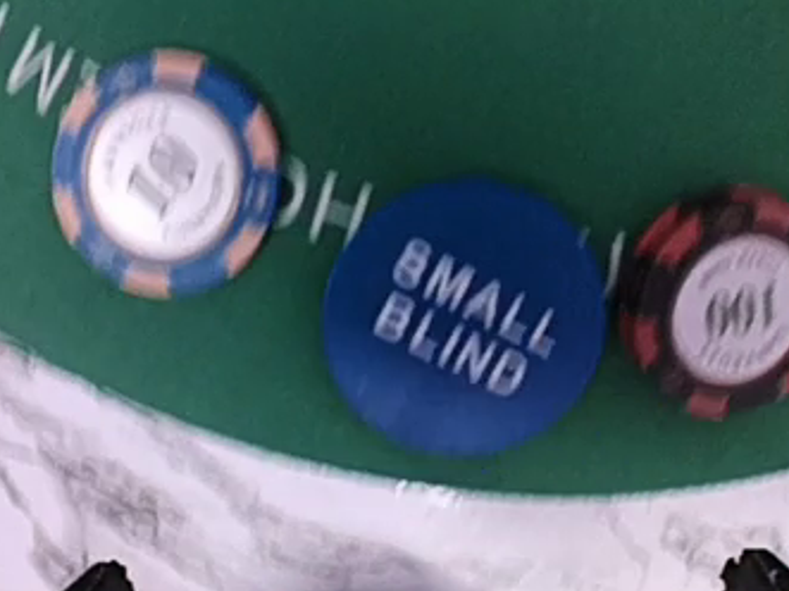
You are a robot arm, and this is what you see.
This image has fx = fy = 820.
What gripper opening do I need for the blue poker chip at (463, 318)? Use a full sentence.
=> To fit around the blue poker chip at (463, 318), the fingers should spread 1.9 inches.
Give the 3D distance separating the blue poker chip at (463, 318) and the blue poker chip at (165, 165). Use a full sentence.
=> The distance of the blue poker chip at (463, 318) from the blue poker chip at (165, 165) is about 2.2 inches.
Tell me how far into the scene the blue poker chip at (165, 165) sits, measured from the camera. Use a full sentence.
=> The range from the camera to the blue poker chip at (165, 165) is 5.1 inches.
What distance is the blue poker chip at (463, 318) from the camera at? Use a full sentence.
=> The distance from the camera to the blue poker chip at (463, 318) comes out to 5.4 inches.
